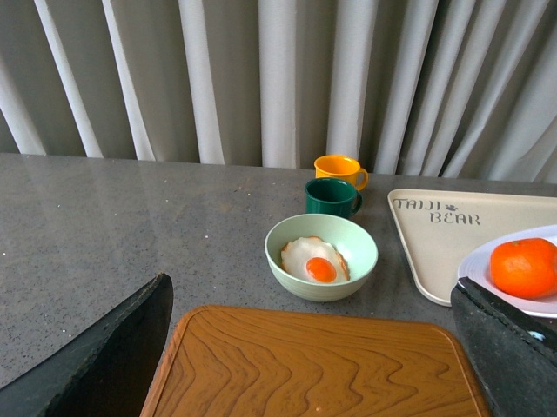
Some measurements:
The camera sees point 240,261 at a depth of 0.46 meters.
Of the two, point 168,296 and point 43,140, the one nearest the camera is point 168,296.
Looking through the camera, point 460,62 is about 0.55 meters away.
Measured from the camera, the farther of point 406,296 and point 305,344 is point 406,296.
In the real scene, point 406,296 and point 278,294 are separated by 0.15 meters, point to point.
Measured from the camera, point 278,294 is 0.41 meters away.
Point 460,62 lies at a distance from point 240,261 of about 0.46 meters.
